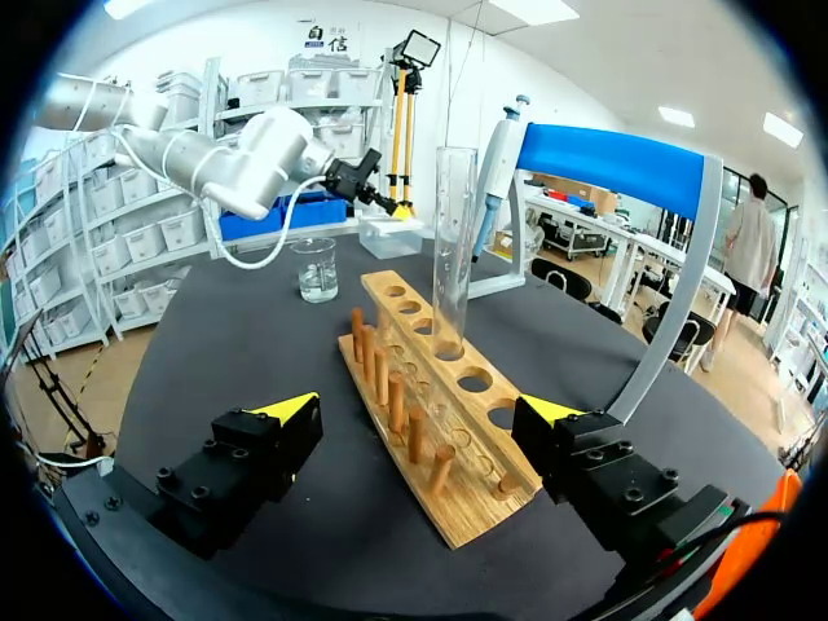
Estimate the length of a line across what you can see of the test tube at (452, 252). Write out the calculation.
Real span ≈ 2.0 cm
Edge pixels: (435, 252), (471, 254)
Apparent span = √((471 - 435)² + (254 - 252)²) = 36 px
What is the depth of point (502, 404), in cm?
14.3
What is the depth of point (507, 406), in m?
0.144
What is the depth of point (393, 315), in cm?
21.4
